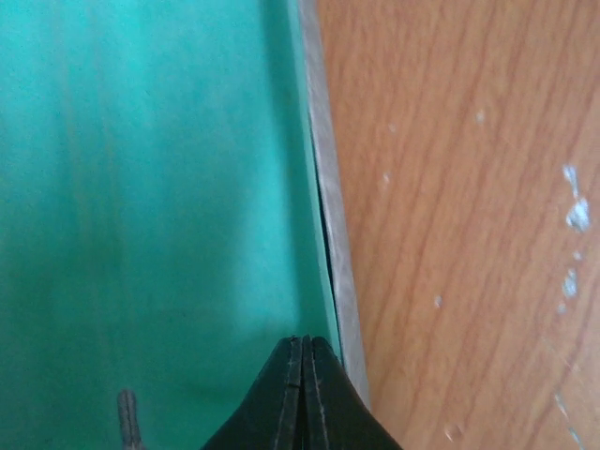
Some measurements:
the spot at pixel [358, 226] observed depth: 9.8 cm
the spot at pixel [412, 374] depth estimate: 9.5 cm
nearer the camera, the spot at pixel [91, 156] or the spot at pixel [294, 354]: The spot at pixel [294, 354]
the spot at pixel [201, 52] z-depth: 10.3 cm
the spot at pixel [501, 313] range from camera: 8.9 cm
